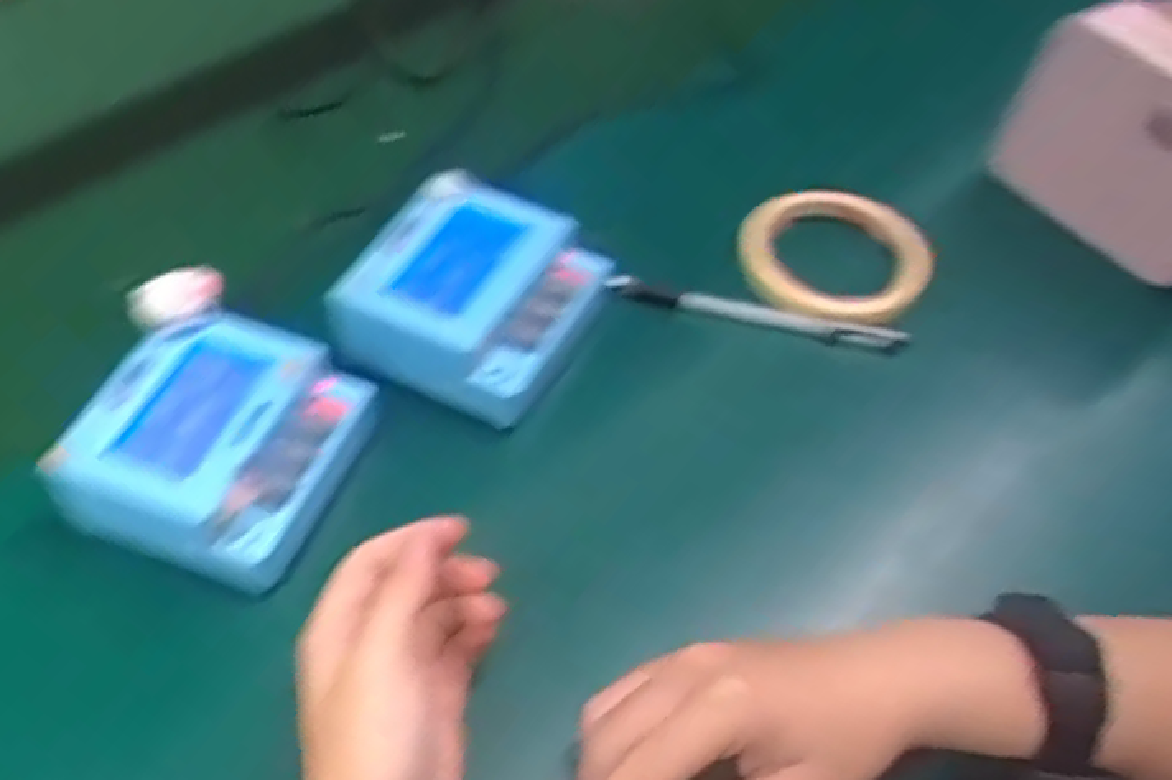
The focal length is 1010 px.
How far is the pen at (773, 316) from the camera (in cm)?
52.0
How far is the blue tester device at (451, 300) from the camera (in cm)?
49.3
